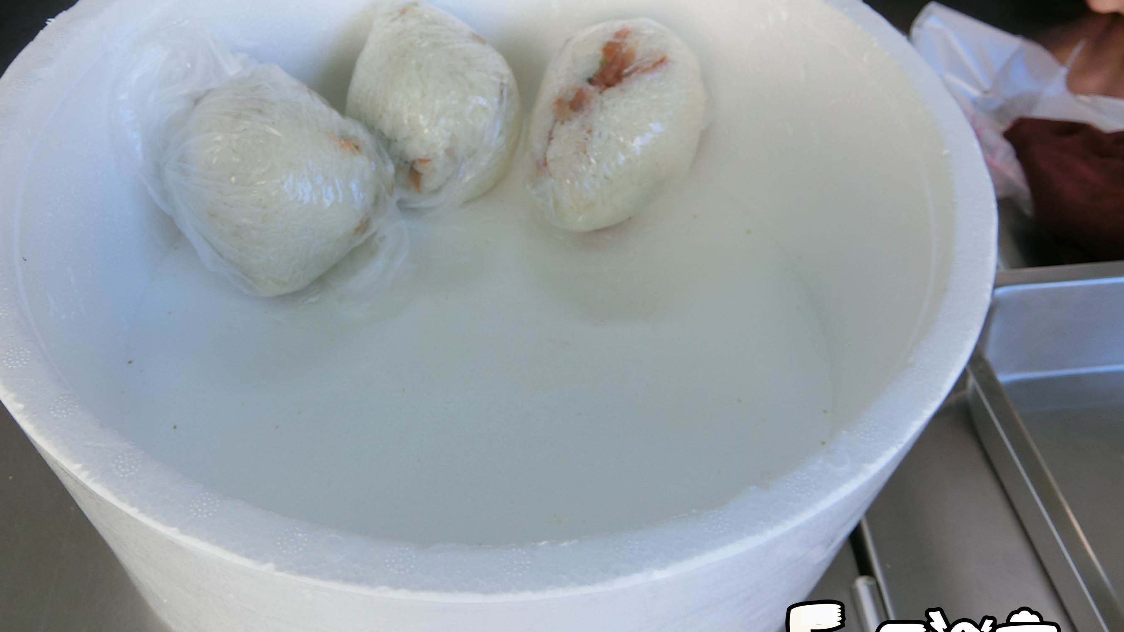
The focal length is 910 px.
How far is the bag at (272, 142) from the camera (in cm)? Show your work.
Edges: (150, 35), (331, 268)
Actual size ≈ 13.9 cm
Size in the image = sqrt((331 - 150)^2 + (268 - 35)^2) = 295 px
Distance from the camera = focal length * actual size / size in the image = 910 * 13.9 / 295 = 42.9 cm
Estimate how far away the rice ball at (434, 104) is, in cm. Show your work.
Edges: (424, 2), (424, 208)
Actual size ≈ 10.7 cm
Size in the image = 208 - 2 = 206 px
Distance from the camera = focal length * actual size / size in the image = 910 * 10.7 / 206 = 47.3 cm
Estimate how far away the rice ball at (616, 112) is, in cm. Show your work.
Edges: (609, 21), (609, 227)
Actual size ≈ 10.5 cm
Size in the image = 227 - 21 = 206 px
Distance from the camera = focal length * actual size / size in the image = 910 * 10.5 / 206 = 46.4 cm
